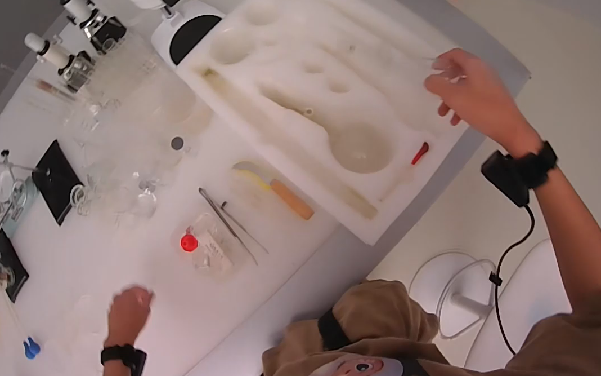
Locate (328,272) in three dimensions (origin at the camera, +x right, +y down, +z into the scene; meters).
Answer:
(0.053, 0.157, 0.632)

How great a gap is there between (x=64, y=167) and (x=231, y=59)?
21.09 inches

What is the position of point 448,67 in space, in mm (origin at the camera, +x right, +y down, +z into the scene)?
(184, -148, 381)

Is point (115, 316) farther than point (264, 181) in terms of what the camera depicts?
No

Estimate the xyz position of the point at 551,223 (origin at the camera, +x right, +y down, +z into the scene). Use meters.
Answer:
(0.274, 0.039, 0.303)

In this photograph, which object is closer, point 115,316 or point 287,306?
point 115,316

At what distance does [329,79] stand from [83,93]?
589 mm

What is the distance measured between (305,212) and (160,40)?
51.7 centimetres

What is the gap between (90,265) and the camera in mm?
669

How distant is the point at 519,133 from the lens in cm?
29.9

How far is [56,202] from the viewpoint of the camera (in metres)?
0.714

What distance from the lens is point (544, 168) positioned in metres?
0.288

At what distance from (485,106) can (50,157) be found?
93.5 cm

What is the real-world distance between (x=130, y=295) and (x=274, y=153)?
1.120ft

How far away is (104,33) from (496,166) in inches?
32.48

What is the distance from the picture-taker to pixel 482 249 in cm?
131.4

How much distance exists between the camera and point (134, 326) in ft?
1.571

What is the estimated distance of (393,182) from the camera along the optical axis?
492mm

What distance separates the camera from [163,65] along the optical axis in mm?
697

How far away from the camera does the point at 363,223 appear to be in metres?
0.493
